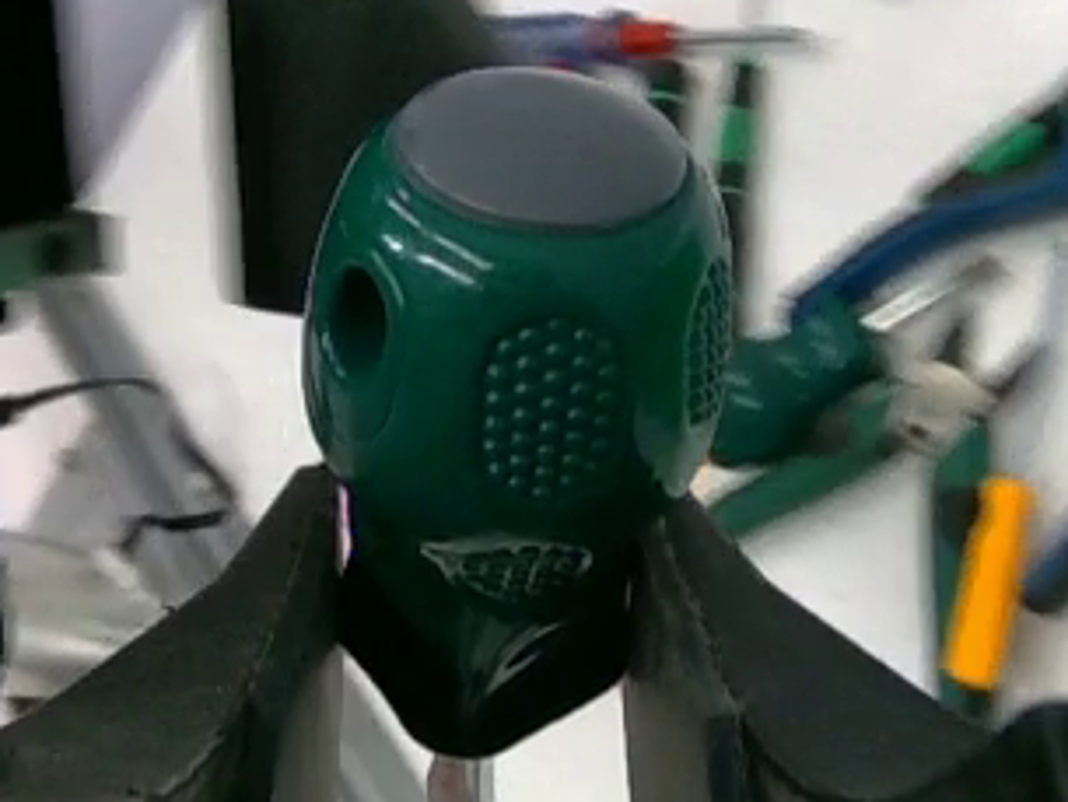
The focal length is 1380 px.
[INFO] the dark green stubby screwdriver at <519, 320> size along longest axis: 2.4 inches
